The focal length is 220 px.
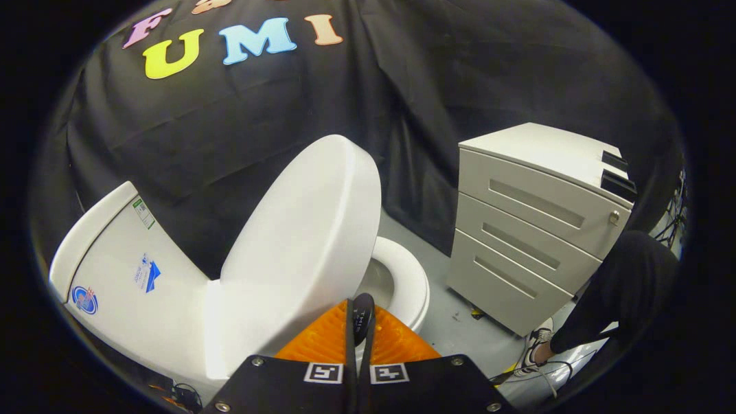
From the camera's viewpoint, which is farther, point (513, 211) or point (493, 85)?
point (493, 85)

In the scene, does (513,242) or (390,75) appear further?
(390,75)

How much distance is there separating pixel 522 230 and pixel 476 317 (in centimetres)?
39.5

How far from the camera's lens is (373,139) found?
3.739 feet

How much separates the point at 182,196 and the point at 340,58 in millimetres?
1044

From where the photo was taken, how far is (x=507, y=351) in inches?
16.23

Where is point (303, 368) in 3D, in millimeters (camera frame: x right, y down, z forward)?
(-24, 71, 62)

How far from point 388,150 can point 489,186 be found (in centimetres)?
85.1

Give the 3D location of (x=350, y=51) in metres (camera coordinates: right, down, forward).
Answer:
(-0.085, -0.943, 0.911)

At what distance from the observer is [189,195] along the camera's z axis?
716 mm

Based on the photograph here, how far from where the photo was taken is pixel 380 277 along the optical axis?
1.399ft

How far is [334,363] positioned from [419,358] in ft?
0.12

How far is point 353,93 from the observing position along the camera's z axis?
1008mm

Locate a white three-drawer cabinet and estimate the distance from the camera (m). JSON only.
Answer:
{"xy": [529, 230], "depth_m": 0.339}

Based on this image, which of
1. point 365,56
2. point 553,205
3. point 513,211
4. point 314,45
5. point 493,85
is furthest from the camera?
point 365,56

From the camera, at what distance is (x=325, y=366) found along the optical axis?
65mm

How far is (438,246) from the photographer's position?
0.91m

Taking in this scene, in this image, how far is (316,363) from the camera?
2.61 inches

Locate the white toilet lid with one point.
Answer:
(305, 230)

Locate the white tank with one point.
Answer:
(123,279)
